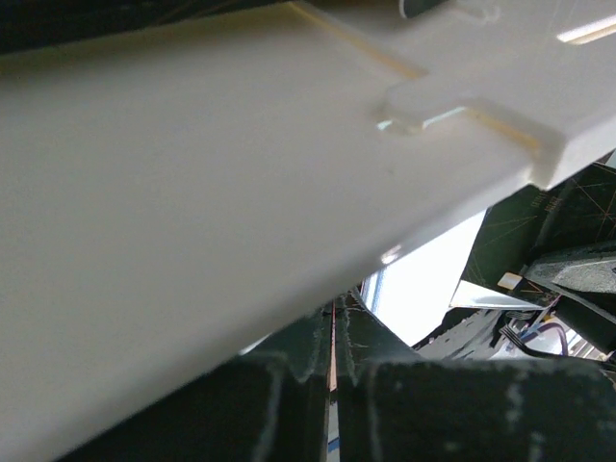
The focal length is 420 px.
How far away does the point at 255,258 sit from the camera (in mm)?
37

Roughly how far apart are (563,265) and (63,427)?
19.5cm

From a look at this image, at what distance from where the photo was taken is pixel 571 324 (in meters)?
0.351

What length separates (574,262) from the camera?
172mm

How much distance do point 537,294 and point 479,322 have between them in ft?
0.356

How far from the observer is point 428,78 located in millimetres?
53

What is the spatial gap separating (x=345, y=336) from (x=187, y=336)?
6.2 cm

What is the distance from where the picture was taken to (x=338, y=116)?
0.049 meters

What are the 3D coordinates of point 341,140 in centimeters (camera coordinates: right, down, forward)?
(0.4, -1.0, 4.6)

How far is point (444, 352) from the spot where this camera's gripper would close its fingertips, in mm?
180

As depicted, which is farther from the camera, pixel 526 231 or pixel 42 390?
pixel 526 231

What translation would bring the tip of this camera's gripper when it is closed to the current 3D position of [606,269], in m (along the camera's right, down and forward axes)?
(0.121, -0.002, 0.021)

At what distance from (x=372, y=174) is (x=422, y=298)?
0.162m

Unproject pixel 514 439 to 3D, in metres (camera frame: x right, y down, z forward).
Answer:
(0.015, 0.015, 0.029)

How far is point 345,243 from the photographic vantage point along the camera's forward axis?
1.48 inches

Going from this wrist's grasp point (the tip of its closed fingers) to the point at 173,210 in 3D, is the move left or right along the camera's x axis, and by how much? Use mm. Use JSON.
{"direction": "left", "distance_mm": 22}

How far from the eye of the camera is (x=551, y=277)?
182 millimetres

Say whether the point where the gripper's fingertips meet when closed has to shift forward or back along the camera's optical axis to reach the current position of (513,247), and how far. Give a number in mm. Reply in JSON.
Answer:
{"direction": "forward", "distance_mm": 35}

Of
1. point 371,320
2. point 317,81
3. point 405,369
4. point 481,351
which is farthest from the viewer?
point 481,351

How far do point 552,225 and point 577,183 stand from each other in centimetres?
2.2

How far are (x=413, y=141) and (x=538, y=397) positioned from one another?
28mm

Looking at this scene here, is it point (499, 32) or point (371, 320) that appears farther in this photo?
point (371, 320)

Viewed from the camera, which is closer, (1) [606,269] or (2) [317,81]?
(2) [317,81]

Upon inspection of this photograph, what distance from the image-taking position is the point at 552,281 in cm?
18.3

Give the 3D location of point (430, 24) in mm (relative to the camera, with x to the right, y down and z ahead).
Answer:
(20, -34, 67)

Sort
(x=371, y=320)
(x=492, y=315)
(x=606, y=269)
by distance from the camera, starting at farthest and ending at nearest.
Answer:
(x=492, y=315)
(x=606, y=269)
(x=371, y=320)

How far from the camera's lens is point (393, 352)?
78mm
